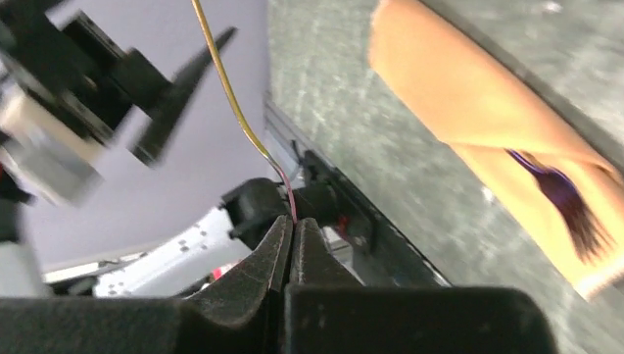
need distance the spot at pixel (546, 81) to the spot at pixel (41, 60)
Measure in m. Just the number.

0.317

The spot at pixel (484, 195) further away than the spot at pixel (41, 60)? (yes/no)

yes

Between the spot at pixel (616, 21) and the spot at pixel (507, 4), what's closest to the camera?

spot at pixel (616, 21)

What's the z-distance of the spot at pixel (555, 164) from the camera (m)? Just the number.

0.252

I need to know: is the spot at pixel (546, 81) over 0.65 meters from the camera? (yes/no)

no

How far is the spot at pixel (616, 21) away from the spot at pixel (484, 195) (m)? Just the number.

0.155

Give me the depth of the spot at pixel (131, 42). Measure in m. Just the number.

0.647

